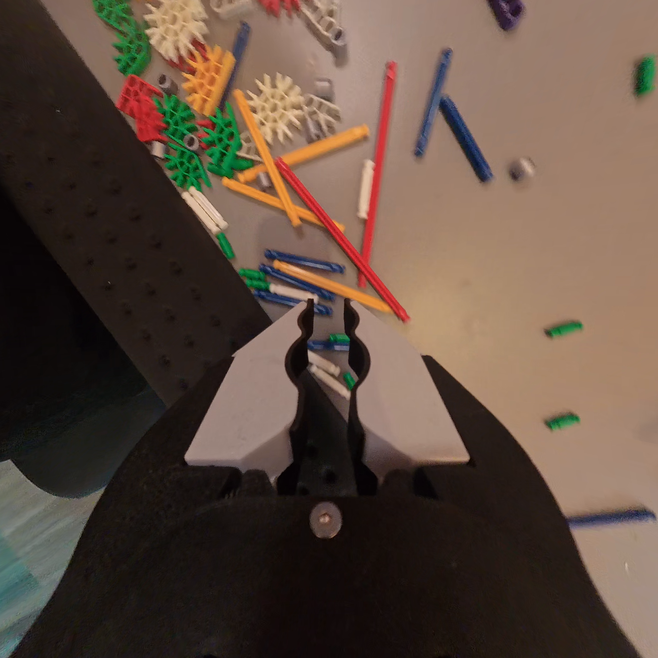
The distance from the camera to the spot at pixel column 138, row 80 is 18.0 cm.
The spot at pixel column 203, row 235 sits 18.6 cm from the camera.
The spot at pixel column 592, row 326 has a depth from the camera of 16.9 cm.
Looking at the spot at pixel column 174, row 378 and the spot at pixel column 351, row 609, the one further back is the spot at pixel column 174, row 378.
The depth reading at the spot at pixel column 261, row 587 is 4.2 cm.
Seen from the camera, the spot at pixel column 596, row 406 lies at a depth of 17.5 cm.
